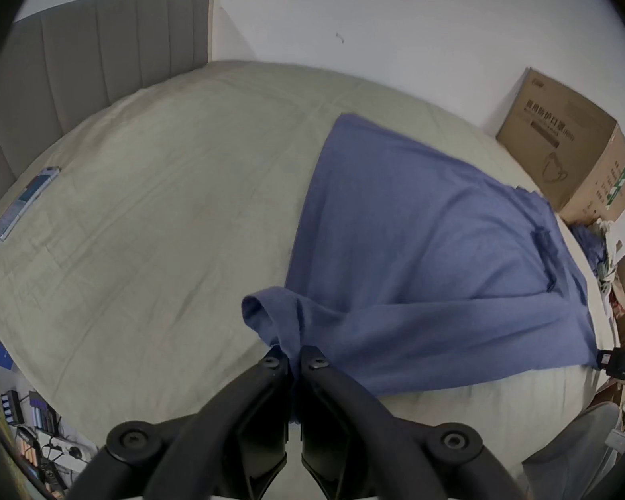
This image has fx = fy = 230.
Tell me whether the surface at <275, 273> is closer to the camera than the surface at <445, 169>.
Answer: Yes.
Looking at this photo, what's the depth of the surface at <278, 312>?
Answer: About 110 millimeters.
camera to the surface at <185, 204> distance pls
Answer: About 183 millimeters.
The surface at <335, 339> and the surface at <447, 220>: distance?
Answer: About 202 millimeters.
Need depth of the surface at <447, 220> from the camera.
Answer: About 238 millimeters.
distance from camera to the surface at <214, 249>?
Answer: About 162 millimeters.
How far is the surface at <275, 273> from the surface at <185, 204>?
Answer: About 110 millimeters.
